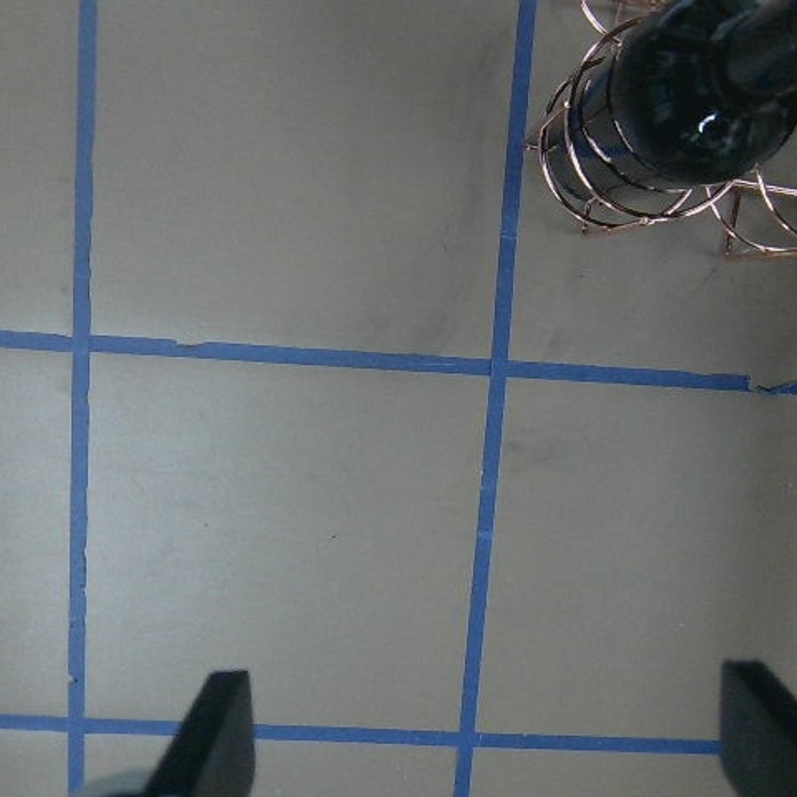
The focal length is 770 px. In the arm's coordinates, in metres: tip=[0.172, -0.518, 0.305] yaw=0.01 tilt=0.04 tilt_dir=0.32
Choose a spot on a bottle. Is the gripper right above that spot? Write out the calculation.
Bottle: pixel (698, 98)
Spot straight below the gripper: (426, 455)
Gap right in the image ≈ 0.088 m
Gap up in the image ≈ 0.151 m
Image right, in the arm's axes = (cos(yaw), sin(yaw)) = (cos(0.01), sin(0.01)) = (1.000, 0.010)
Image up, in the arm's axes = (-sin(yaw), cos(yaw)) = (-0.010, 1.000)
Move = gap right · image right + gap up · image up = 0.088 · (1.000, 0.010) + 0.151 · (-0.010, 1.000) = (0.086, 0.152) m
Target = tip + move = (0.172, -0.518) + (0.086, 0.152) = (0.258, -0.366) m
Distance to move = √(0.086² + 0.152²) = 0.175 m
Lined up (within 0.02 m)? 0.175 ≥ 0.02, so no
